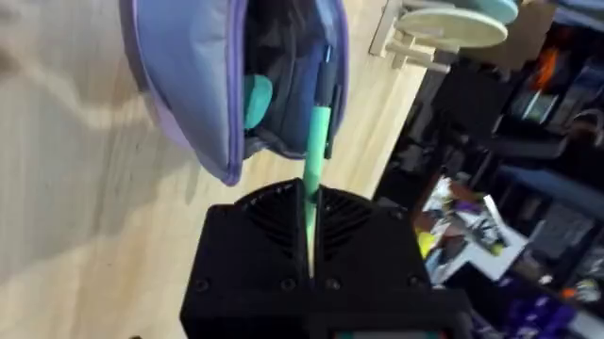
Between the surface at column 132, row 215 and the surface at column 358, row 105, which is nearer the lens? Use a full sentence.
Looking at the surface at column 358, row 105 and the surface at column 132, row 215, the camera sits closer to the surface at column 132, row 215.

Estimate depth: the surface at column 24, row 176. Use a full sentence.
The z-distance from the camera to the surface at column 24, row 176 is 20.2 cm.

The surface at column 122, row 14 is how far from the camera? Use a full sentence.
In camera coordinates, the surface at column 122, row 14 has a depth of 20.3 cm.

Please estimate how far the surface at column 303, row 326 lies from the surface at column 132, row 215. Use a full sentence.
The distance from the surface at column 303, row 326 to the surface at column 132, row 215 is 21.1 cm.

Which lies at a shorter distance from the camera: the surface at column 303, row 326 or the surface at column 263, row 73? Use a full sentence.
Of the surface at column 303, row 326 and the surface at column 263, row 73, the one in front from the camera's view is the surface at column 303, row 326.

Give me the depth of the surface at column 551, row 120. Use a full sentence.
From the lens, the surface at column 551, row 120 is about 270.2 cm away.

Could you tell me how far apart the surface at column 551, row 120 and the surface at column 122, row 14 really are? Use a full sentence.
The segment joining the surface at column 551, row 120 and the surface at column 122, row 14 has a length of 323.1 cm.

